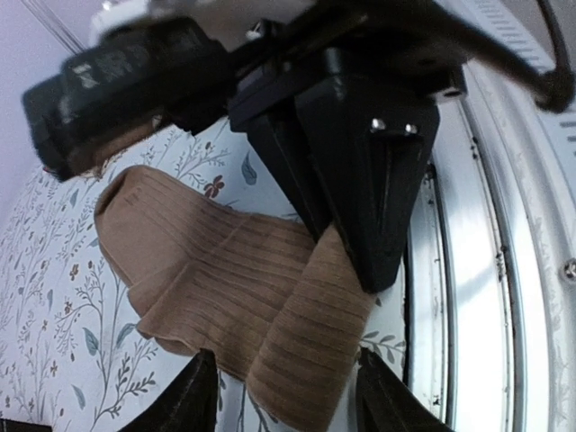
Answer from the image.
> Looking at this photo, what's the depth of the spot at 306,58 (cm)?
~9.3 cm.
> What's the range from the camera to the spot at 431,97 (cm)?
~10.5 cm.
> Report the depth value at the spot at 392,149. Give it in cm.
~11.7 cm.
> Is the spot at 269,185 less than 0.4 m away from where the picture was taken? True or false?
True.
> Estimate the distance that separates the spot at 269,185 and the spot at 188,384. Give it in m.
~0.133 m.
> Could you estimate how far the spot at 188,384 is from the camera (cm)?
~7.0 cm.
